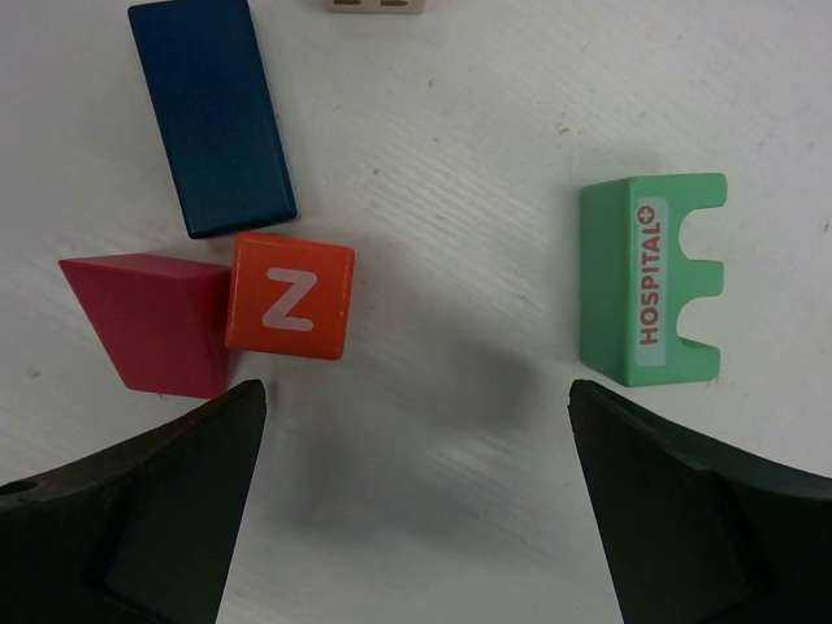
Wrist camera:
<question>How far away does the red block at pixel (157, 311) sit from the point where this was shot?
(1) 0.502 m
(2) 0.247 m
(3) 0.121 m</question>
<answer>(3) 0.121 m</answer>
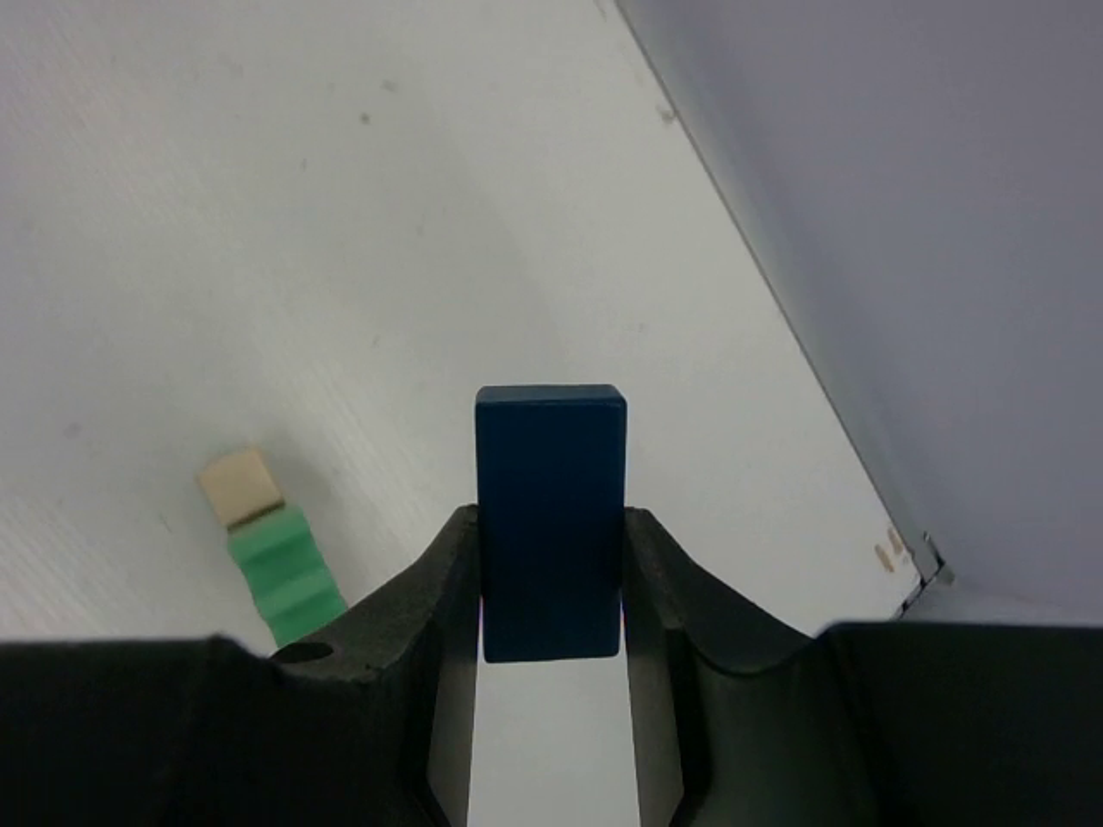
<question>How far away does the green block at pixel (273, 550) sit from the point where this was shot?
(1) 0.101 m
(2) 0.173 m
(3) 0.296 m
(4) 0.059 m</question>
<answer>(3) 0.296 m</answer>
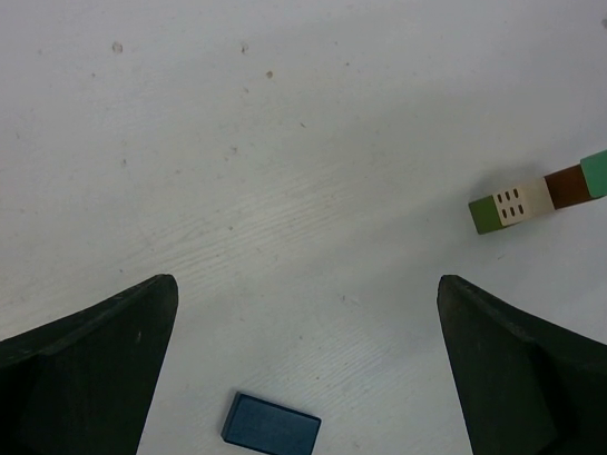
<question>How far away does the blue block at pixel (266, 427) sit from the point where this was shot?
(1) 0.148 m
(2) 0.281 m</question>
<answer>(2) 0.281 m</answer>
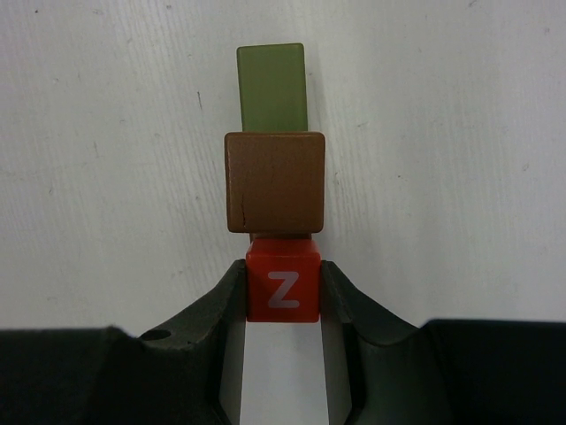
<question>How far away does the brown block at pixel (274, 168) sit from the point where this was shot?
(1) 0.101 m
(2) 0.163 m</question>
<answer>(1) 0.101 m</answer>
